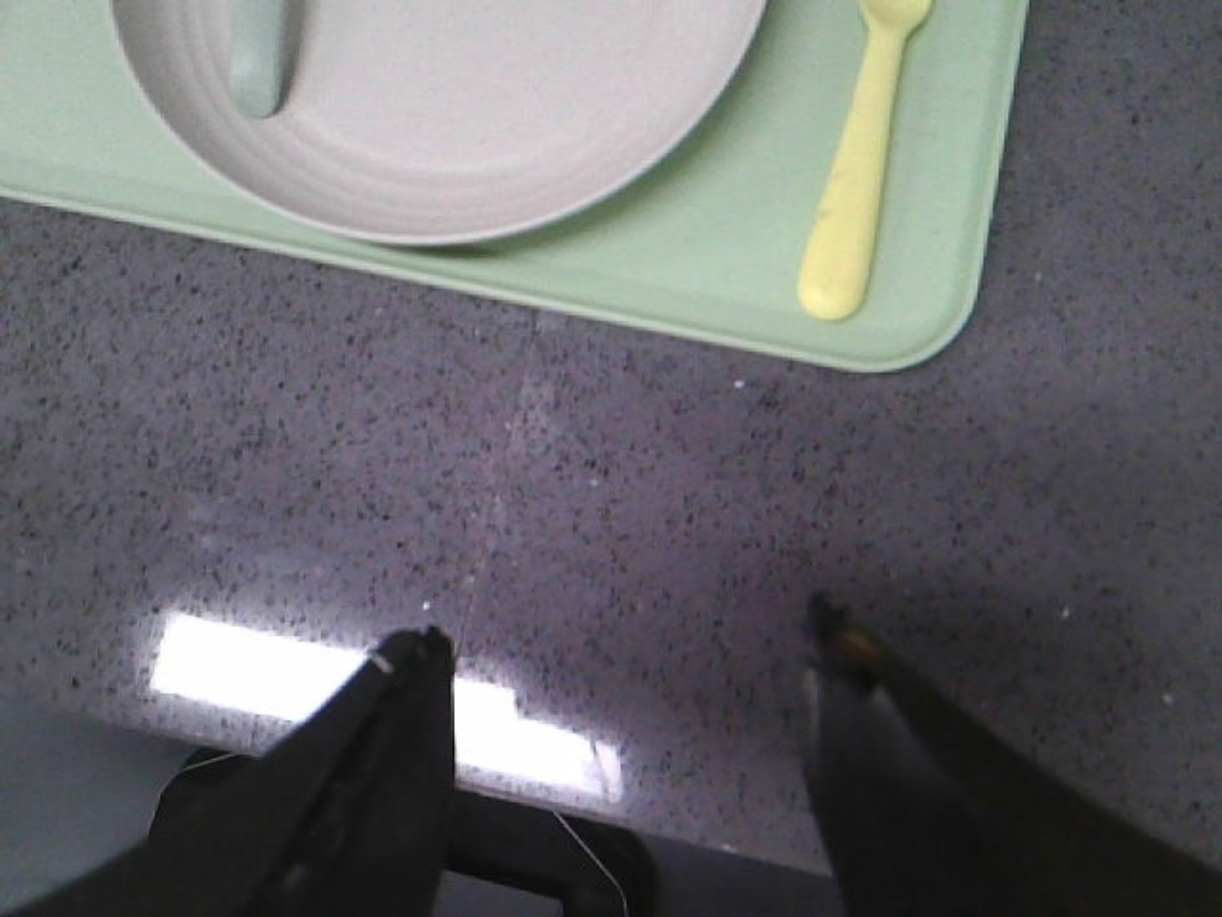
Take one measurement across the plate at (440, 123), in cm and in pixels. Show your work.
Real size ≈ 17.3 cm
Opposite edges: (165, 122), (695, 122)
Apparent size = 695 - 165 = 530 px
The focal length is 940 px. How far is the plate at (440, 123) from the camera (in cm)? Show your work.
Depth = focal length × real size / apparent size = 940 × 17.3 / 530 = 30.7 cm
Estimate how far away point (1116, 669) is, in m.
0.29
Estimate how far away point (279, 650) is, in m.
0.31
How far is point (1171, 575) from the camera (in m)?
0.30
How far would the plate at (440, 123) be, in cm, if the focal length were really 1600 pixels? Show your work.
Depth = focal length × real size / apparent size = 1600 × 17.3 / 530 = 52.2 cm
